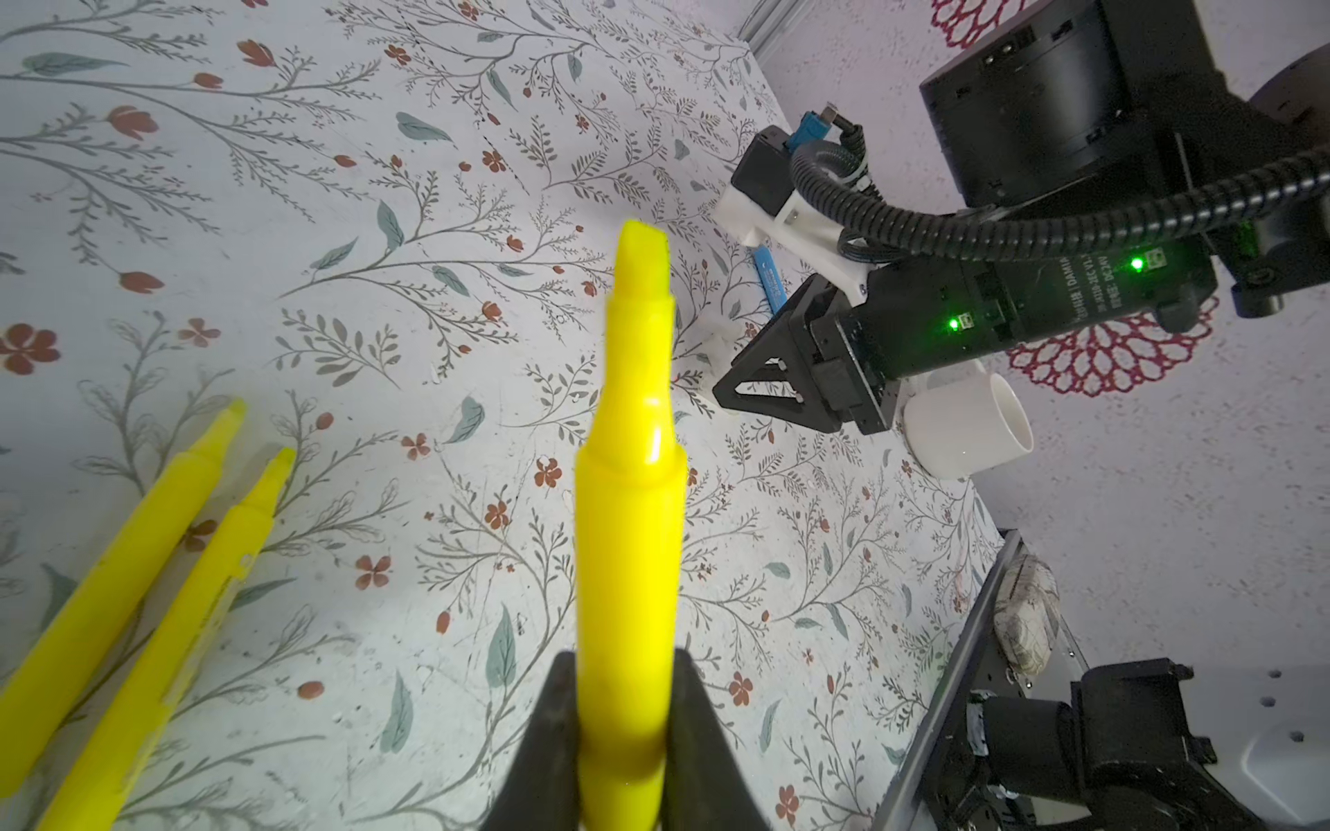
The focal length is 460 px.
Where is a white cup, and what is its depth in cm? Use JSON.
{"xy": [967, 425], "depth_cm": 46.7}
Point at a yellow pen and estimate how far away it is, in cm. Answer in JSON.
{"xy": [99, 783], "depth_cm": 12.5}
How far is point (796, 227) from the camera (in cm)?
22.9
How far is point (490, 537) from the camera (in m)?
0.215
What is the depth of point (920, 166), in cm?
60.0
